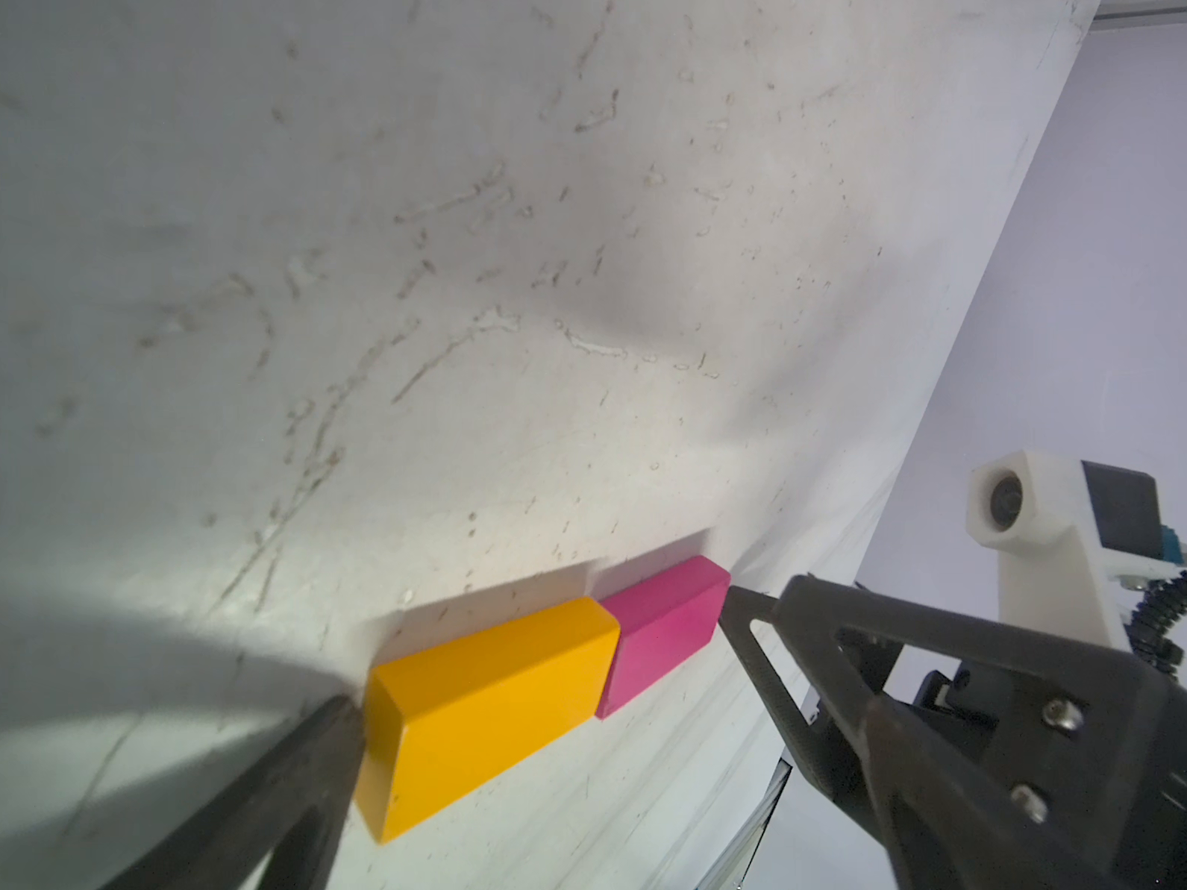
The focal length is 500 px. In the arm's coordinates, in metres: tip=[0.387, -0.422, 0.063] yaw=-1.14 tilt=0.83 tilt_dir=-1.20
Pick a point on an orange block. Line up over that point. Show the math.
Orange block: at (472, 703)
Going straight down, the gripper lands at: (521, 636)
Gap right in the image: about -0.016 m
Gap up in the image: about -0.001 m
Image right, in the arm's axes = (cos(yaw), sin(yaw)) = (cos(-1.14), sin(-1.14)) = (0.418, -0.909)
Image up, in the arm's axes = (-sin(yaw), cos(yaw)) = (0.909, 0.418)
Move = gap right * image right + gap up * image up = -0.016 * (0.418, -0.909) + (-0.001) * (0.909, 0.418) = (-0.008, 0.014) m
New position = tip + move = (0.387, -0.422) + (-0.008, 0.014) = (0.379, -0.408) m
Length of the move = sqrt((-0.008)^2 + 0.014^2) = 0.016 m
Lined up to begin with (within 0.02 m)? 0.016 < 0.02, so yes
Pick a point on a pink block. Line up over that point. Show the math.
Pink block: at (665, 610)
Going straight down, the gripper lands at: (521, 636)
Gap right in the image: about 0.047 m
Gap up in the image: about -0.026 m, ignoring height (the point only appears above the landing spot because of the viewpoint)
Image right, in the arm's axes = (cos(yaw), sin(yaw)) = (cos(-1.14), sin(-1.14)) = (0.418, -0.909)
Image up, in the arm's axes = (-sin(yaw), cos(yaw)) = (0.909, 0.418)
Move = gap right * image right + gap up * image up = 0.047 * (0.418, -0.909) + (-0.026) * (0.909, 0.418) = (-0.004, -0.054) m
New position = tip + move = (0.387, -0.422) + (-0.004, -0.054) = (0.383, -0.476) m
Length of the move = sqrt((-0.004)^2 + (-0.054)^2) = 0.054 m
Lined up to begin with (within 0.02 m)? 0.054 >= 0.02, so no
